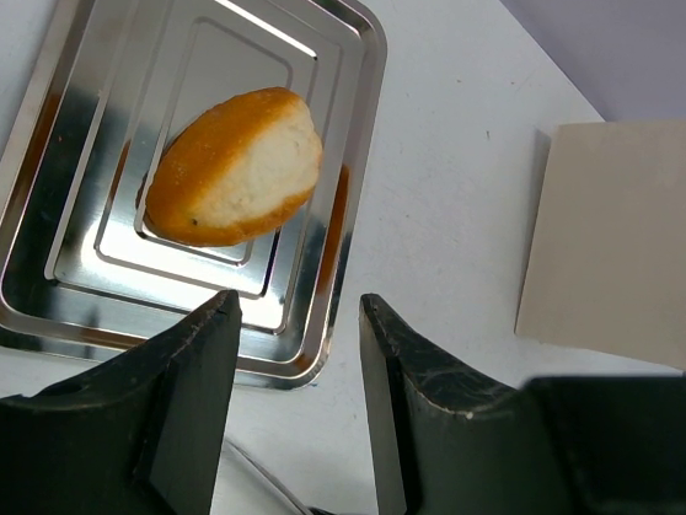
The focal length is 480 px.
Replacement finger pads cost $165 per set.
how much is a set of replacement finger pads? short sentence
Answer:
A set costs $165.
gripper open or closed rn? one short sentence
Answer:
The gripper is open.
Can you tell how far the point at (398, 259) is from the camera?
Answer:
18.4 inches.
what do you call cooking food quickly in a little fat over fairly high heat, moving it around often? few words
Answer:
Sautéing
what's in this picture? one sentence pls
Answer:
A bread roll sits on a shiny metal tray on a white surface, with two black gripper fingers in front and a beige square object on the right.
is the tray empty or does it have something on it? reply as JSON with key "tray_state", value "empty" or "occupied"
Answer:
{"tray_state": "occupied"}
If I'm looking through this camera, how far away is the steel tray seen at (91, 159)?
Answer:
About 12.3 inches from the camera.
